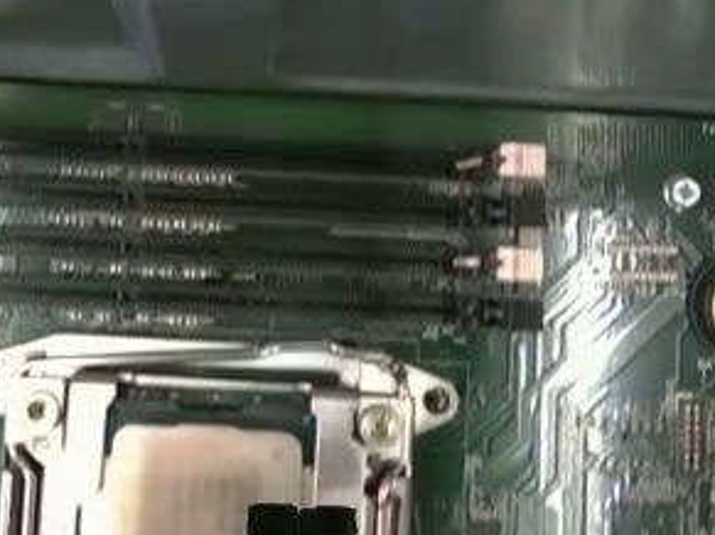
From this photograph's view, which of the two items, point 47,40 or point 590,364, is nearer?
point 47,40

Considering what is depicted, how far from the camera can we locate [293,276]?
205mm

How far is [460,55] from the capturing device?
17.7 centimetres

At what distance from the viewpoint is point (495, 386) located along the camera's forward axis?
21.3 centimetres

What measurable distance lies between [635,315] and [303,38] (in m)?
0.097

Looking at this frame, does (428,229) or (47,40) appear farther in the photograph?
(428,229)

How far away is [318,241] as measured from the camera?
0.206 meters

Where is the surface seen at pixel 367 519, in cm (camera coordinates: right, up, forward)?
(0.1, -5.0, 20.2)

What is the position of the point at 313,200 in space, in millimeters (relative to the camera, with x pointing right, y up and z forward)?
(-10, 14, 206)

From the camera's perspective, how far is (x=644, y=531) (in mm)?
217

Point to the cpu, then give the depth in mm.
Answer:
(197,519), 196 mm

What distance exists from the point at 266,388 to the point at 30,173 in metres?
0.067

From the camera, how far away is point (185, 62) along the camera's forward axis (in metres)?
0.185

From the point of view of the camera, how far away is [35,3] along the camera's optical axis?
6.05 inches

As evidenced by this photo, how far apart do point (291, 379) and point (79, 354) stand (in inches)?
1.73

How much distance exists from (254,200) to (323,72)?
0.100 ft

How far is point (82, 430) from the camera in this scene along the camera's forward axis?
0.638ft
